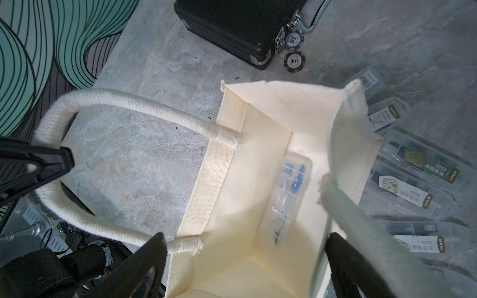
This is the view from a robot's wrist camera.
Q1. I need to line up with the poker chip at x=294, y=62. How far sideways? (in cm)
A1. Right 9.9 centimetres.

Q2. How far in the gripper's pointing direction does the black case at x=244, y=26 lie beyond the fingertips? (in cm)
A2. About 28.4 centimetres.

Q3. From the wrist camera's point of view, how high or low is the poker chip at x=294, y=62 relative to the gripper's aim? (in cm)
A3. Up 8.0 centimetres.

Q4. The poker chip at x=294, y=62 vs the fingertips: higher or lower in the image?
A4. Higher.

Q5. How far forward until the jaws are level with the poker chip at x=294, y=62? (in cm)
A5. About 30.3 centimetres.

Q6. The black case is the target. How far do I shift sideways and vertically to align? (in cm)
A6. Right 0.1 centimetres, then up 13.3 centimetres.

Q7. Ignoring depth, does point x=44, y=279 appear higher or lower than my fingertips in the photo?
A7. Lower.

